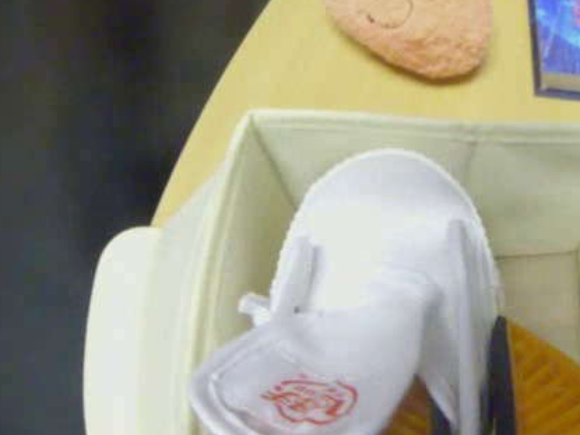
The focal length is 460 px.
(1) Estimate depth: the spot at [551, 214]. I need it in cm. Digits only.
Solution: 22.8
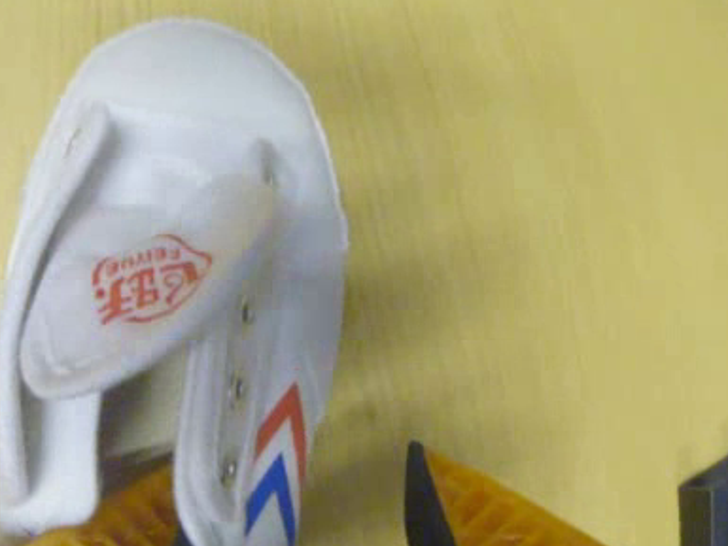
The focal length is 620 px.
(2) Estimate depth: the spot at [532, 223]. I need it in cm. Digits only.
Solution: 23.1
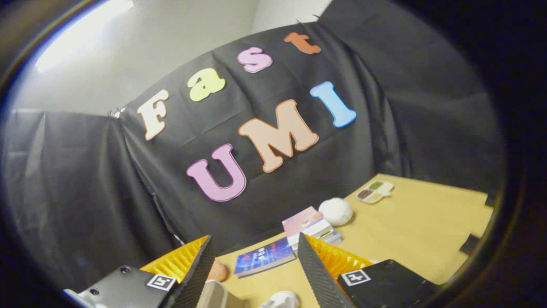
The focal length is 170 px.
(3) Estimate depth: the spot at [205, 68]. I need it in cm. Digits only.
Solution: 92.2
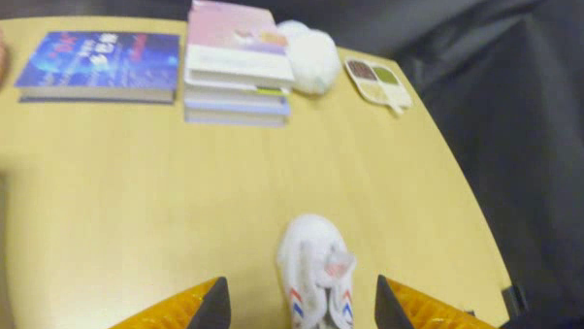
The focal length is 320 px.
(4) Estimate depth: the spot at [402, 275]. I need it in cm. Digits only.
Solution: 39.5
